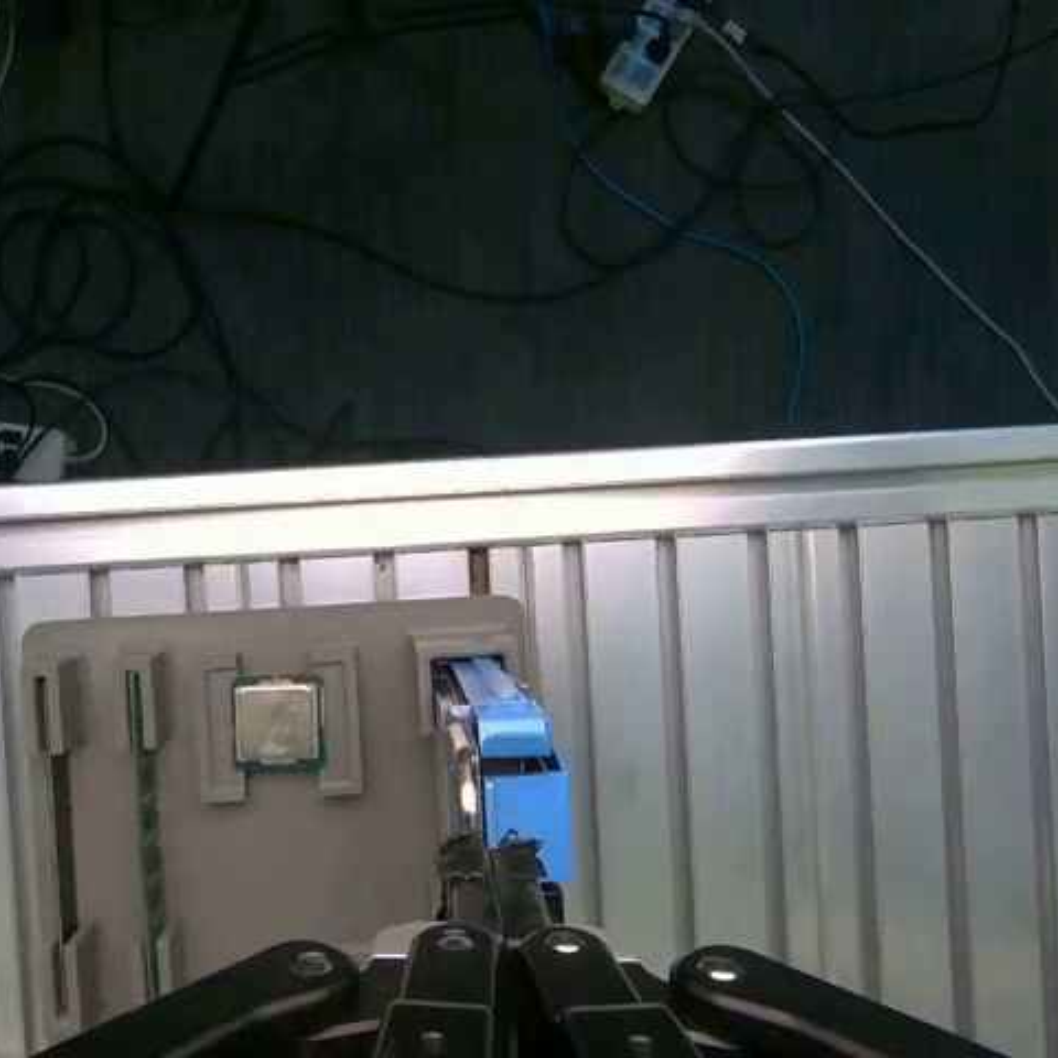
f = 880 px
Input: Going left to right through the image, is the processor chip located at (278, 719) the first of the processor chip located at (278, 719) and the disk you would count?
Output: Yes
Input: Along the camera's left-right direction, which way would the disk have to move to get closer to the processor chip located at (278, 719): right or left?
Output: Left
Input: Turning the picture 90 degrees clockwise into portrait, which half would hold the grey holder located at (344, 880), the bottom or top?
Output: Top
